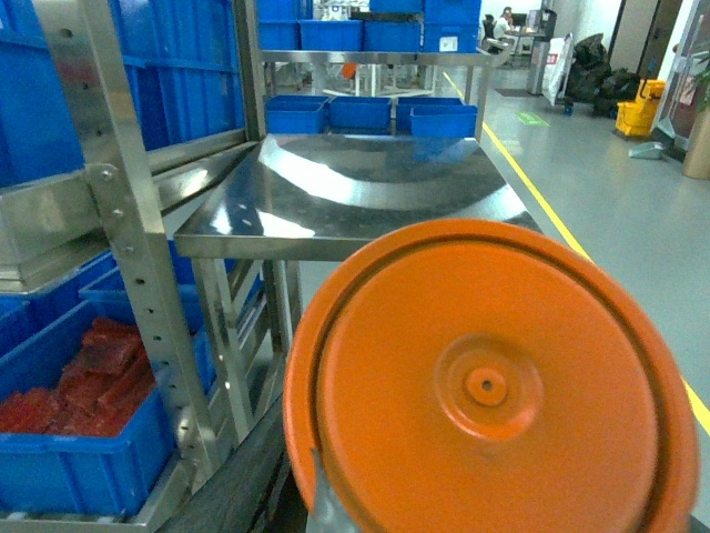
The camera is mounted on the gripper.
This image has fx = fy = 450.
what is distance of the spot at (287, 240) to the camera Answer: It's roughly 653 millimetres from the lens.
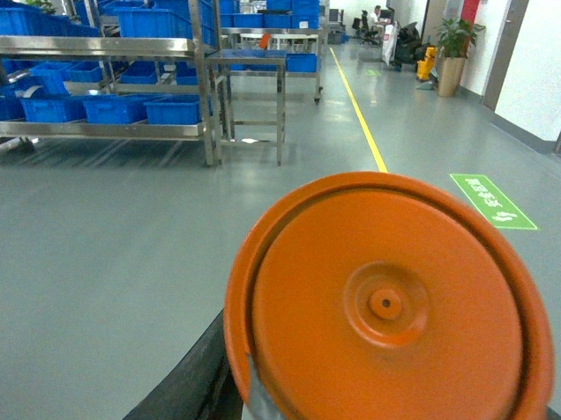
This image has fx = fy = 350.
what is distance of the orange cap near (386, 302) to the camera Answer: It's roughly 70 millimetres from the lens.
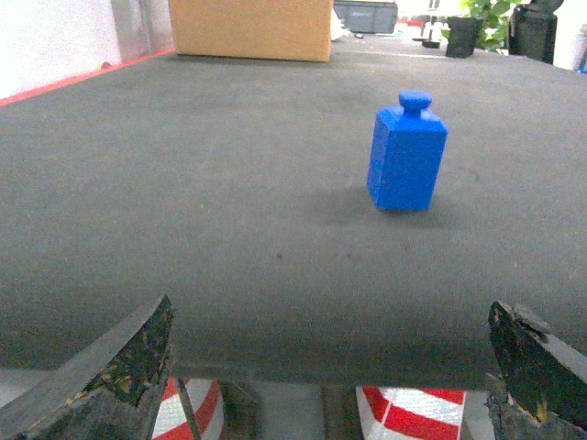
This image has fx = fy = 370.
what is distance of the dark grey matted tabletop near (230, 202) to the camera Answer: It's roughly 304 millimetres from the lens.
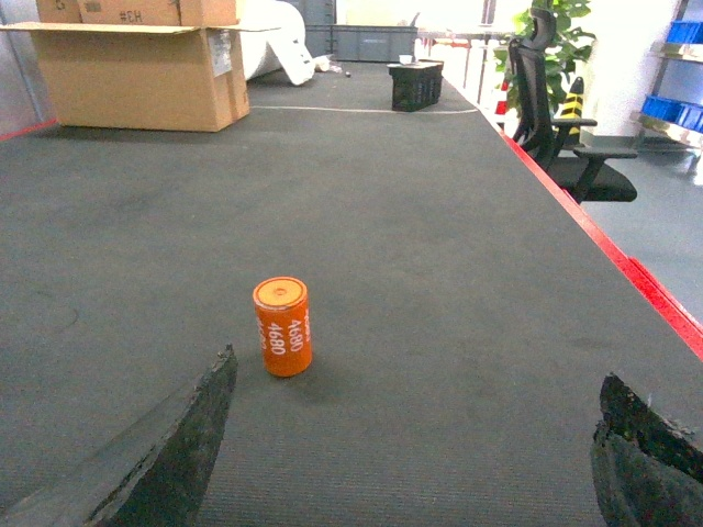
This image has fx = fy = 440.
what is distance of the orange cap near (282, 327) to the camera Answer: It's roughly 371 millimetres from the lens.
